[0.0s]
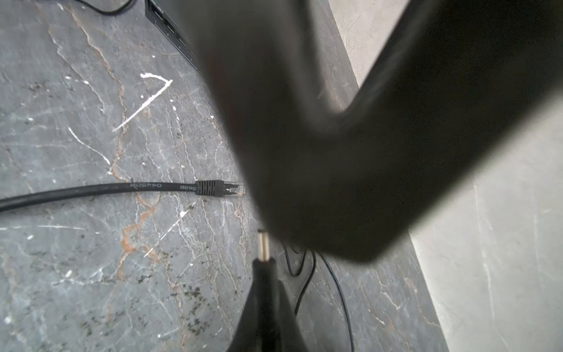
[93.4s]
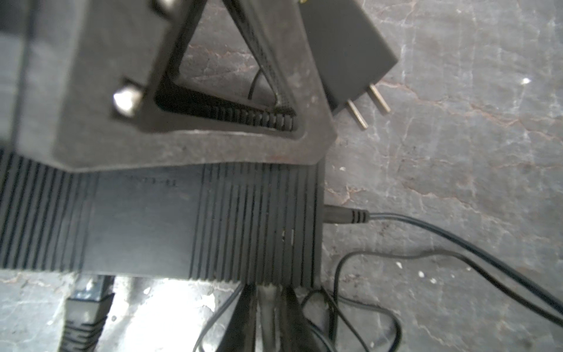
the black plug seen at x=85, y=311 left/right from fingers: Left: 7 cm.
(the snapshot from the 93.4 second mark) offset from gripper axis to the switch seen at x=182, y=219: Left: 3 cm / up: 4 cm.
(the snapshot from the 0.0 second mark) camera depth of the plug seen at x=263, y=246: 6 cm.
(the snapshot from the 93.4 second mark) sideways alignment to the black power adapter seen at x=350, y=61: Right: 4 cm.
